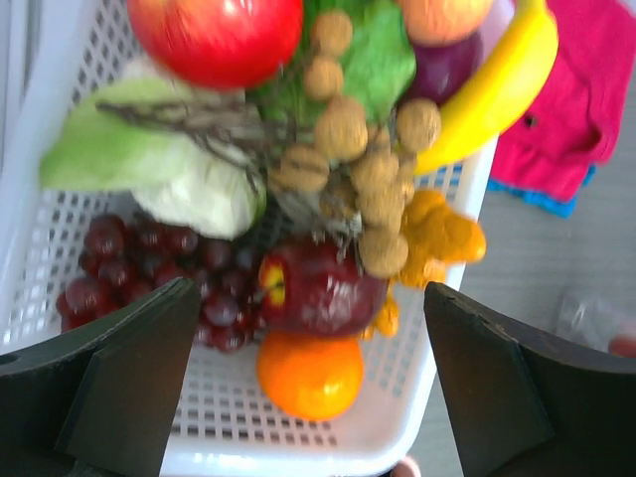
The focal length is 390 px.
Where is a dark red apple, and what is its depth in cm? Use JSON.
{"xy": [319, 295], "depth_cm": 21.7}
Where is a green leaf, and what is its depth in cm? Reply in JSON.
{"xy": [100, 153], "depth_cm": 17.6}
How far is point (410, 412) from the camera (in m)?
0.27
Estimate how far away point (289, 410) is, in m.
0.26
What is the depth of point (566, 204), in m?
0.42
